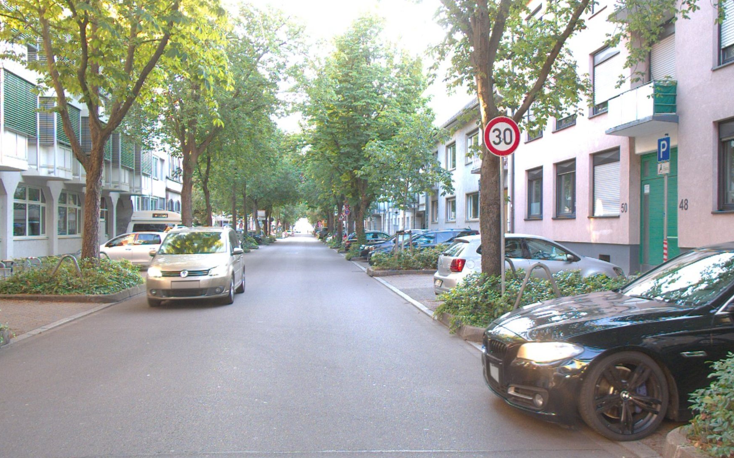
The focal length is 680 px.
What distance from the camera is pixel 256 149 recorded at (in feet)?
134

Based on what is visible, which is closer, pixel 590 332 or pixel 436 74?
pixel 590 332

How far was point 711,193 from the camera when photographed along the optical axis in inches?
596

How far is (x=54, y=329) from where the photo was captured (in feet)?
37.5

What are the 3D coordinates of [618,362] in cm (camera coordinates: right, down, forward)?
(189, 95, 510)

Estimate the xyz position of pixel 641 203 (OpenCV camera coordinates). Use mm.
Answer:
(7638, -672, 18914)

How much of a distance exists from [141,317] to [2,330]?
3.11 metres

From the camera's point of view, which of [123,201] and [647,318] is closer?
[647,318]

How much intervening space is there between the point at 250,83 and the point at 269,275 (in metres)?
7.97

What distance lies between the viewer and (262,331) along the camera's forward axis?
10371mm

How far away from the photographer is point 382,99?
130ft

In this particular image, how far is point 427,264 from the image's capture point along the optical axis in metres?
24.7

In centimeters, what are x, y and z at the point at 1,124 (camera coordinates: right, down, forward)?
(-1162, -317, 2184)

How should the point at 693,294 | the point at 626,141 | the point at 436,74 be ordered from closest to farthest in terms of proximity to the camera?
the point at 693,294
the point at 436,74
the point at 626,141

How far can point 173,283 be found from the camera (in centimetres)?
1421

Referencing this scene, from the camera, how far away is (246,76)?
88.0 ft

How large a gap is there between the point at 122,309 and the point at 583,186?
14.8 meters

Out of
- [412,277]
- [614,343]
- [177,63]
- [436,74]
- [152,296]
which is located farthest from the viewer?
[412,277]

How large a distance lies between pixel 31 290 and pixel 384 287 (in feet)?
29.4

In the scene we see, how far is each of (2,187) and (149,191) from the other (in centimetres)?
1766

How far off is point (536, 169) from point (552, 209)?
8.41 feet

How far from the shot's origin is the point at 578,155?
2250cm

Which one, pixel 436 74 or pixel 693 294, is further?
pixel 436 74
